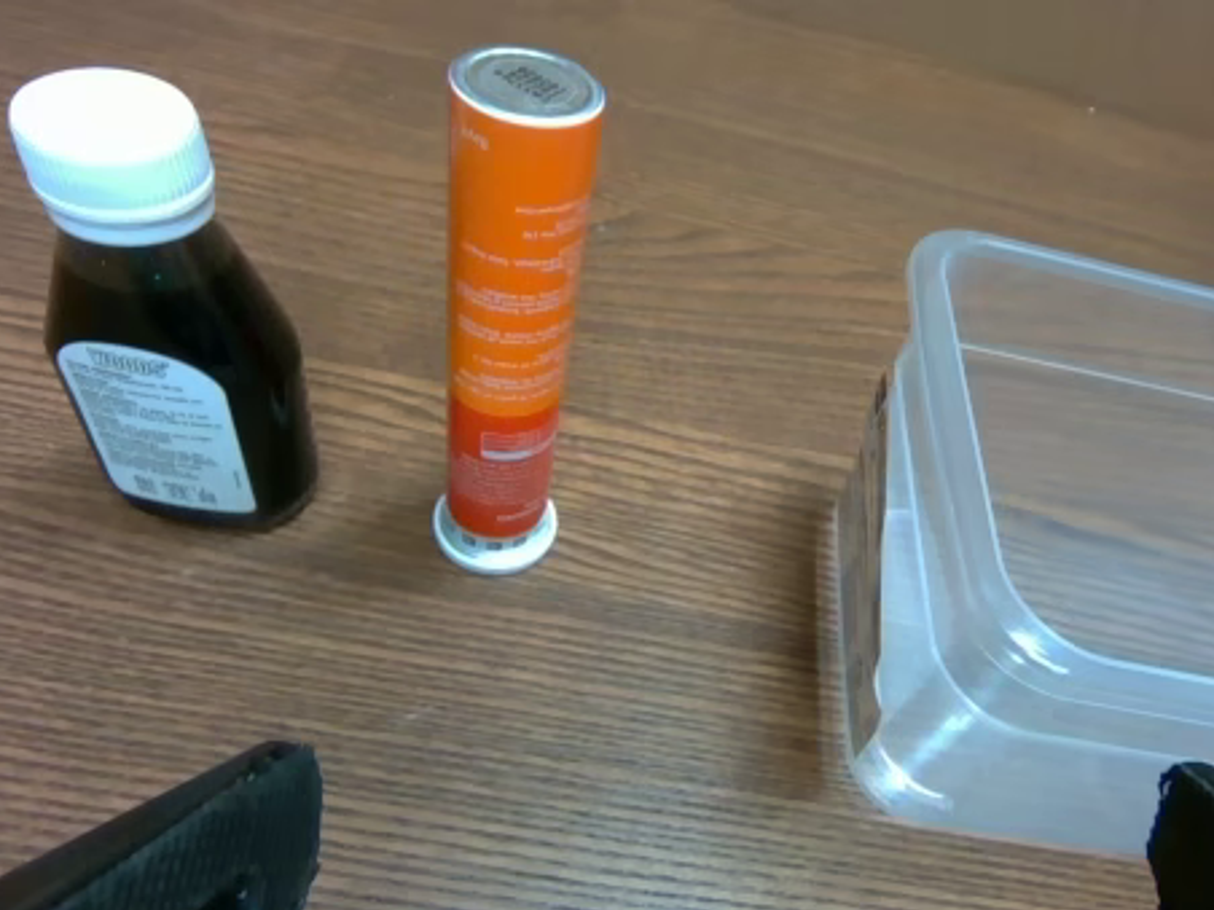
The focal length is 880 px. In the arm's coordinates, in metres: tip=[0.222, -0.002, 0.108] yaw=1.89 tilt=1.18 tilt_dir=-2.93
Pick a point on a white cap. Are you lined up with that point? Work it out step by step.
White cap: pixel (106, 130)
Where the gripper would land if it went straight down: below the picture
Gap right in the picture ≈ -0.115 m
Gap up in the picture ≈ 0.113 m
Picture right, in the arm's axes = (cos(yaw), sin(yaw)) = (cos(1.89), sin(1.89)) = (-0.314, 0.949)
Picture up, in the arm's axes = (-sin(yaw), cos(yaw)) = (-0.949, -0.314)
Move = gap right * picture right + gap up * picture up = -0.115 * (-0.314, 0.949) + 0.113 * (-0.949, -0.314) = (-0.071, -0.145) m
New position = tip + move = (0.222, -0.002) + (-0.071, -0.145) = (0.151, -0.147) m
Distance to move = sqrt((-0.071)^2 + (-0.145)^2) = 0.161 m
Lined up (within 0.02 m)? 0.161 >= 0.02, so no
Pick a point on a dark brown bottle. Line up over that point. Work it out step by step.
Dark brown bottle: pixel (173, 344)
Where the gripper would land if it went straight down: below the picture
Gap right in the picture ≈ -0.109 m
Gap up in the picture ≈ 0.104 m
Picture right, in the arm's axes = (cos(yaw), sin(yaw)) = (cos(1.89), sin(1.89)) = (-0.314, 0.949)
Picture up, in the arm's axes = (-sin(yaw), cos(yaw)) = (-0.949, -0.314)
Move = gap right * picture right + gap up * picture up = -0.109 * (-0.314, 0.949) + 0.104 * (-0.949, -0.314) = (-0.064, -0.136) m
New position = tip + move = (0.222, -0.002) + (-0.064, -0.136) = (0.158, -0.138) m
Distance to move = sqrt((-0.064)^2 + (-0.136)^2) = 0.150 m
Lined up to begin with (within 0.02 m)? 0.150 >= 0.02, so no
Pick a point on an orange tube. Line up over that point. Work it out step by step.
Orange tube: pixel (525, 97)
Where the gripper would land if it went straight down: below the picture
Gap right in the picture ≈ -0.041 m
Gap up in the picture ≈ 0.112 m
Picture right, in the arm's axes = (cos(yaw), sin(yaw)) = (cos(1.89), sin(1.89)) = (-0.314, 0.949)
Picture up, in the arm's axes = (-sin(yaw), cos(yaw)) = (-0.949, -0.314)
Move = gap right * picture right + gap up * picture up = -0.041 * (-0.314, 0.949) + 0.112 * (-0.949, -0.314) = (-0.093, -0.074) m
New position = tip + move = (0.222, -0.002) + (-0.093, -0.074) = (0.129, -0.076) m
Distance to move = sqrt((-0.093)^2 + (-0.074)^2) = 0.119 m
Lined up to begin with (within 0.02 m)? 0.119 >= 0.02, so no
